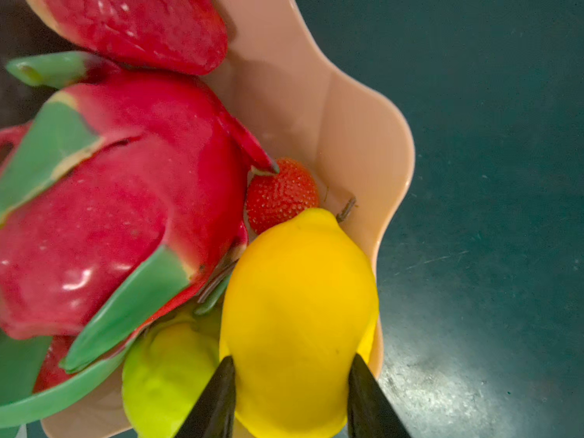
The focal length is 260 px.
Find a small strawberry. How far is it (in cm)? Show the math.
Pixel: (281, 195)
Endpoints: (246, 207), (312, 177)
Size in the image = √((312 - 246)² + (207 - 177)²) = 72 px
Real size ≈ 3.4 cm
Depth = focal length · real size / size in the image = 260 · 3.4 / 72 = 12.3 cm
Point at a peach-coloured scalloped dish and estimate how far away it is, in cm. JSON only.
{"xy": [359, 133], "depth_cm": 11.0}
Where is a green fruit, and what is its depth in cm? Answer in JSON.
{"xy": [169, 371], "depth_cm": 11.0}
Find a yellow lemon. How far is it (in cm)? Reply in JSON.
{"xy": [298, 307], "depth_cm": 8.3}
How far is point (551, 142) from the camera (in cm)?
14.8
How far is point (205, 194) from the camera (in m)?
0.10
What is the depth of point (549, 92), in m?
0.14
